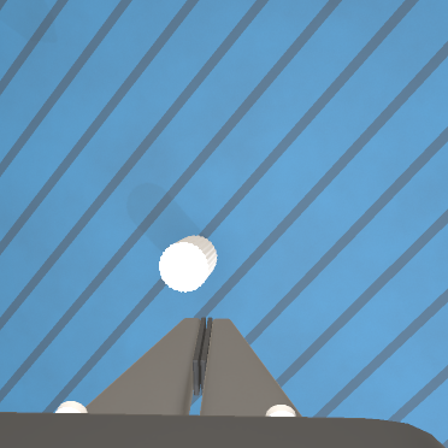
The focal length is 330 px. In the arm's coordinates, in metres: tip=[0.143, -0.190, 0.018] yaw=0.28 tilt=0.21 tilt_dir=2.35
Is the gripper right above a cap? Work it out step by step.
Cap: pixel (188, 263)
Spot straight below the gripper: (241, 260)
Offset right in the picture ≈ -0.027 m
Offset up in the picture ≈ 0.005 m
Picture right, in the arm's axes = (cos(yaw), sin(yaw)) = (cos(0.28), sin(0.28)) = (0.961, 0.276)
Picture up, in the arm's axes = (-sin(yaw), cos(yaw)) = (-0.276, 0.961)
Move = offset right · picture right + offset up · picture up = -0.027 · (0.961, 0.276) + 0.005 · (-0.276, 0.961) = (-0.027, -0.003) m
Goal = tip + move = (0.143, -0.190) + (-0.027, -0.003) = (0.116, -0.193) m
Distance to move = √((-0.027)² + (-0.003)²) = 0.027 m
Lined up (within 0.02 m)? 0.027 ≥ 0.02, so no
